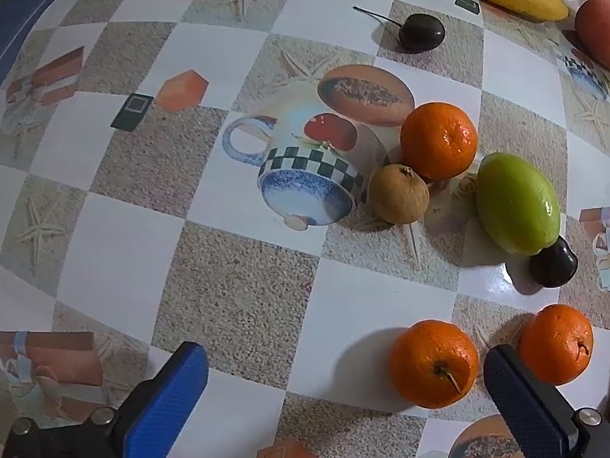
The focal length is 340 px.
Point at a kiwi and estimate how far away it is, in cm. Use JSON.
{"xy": [397, 190], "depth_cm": 13.3}
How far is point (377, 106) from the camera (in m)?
0.16
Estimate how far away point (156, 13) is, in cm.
16.1
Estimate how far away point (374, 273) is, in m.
0.15
